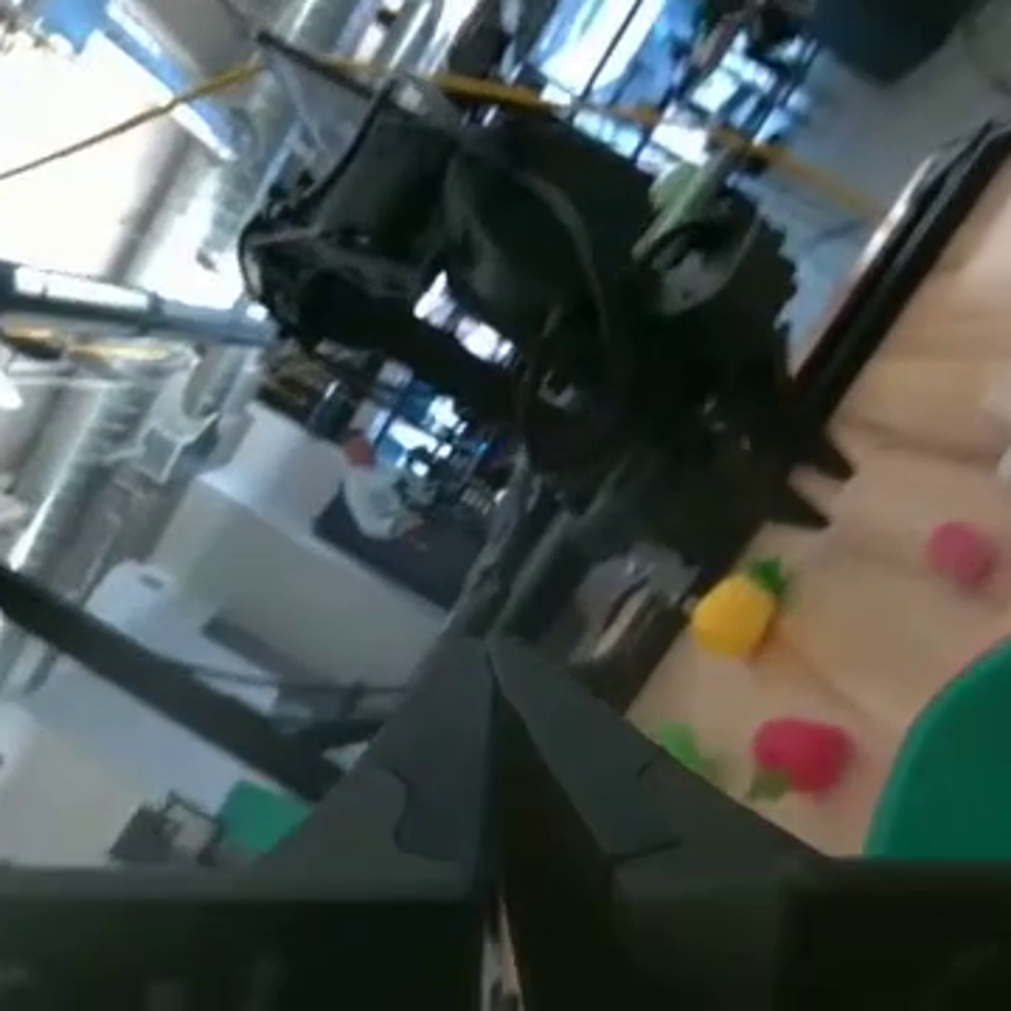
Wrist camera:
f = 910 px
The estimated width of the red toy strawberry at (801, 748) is 5cm.
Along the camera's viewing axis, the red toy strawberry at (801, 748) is 45cm out.
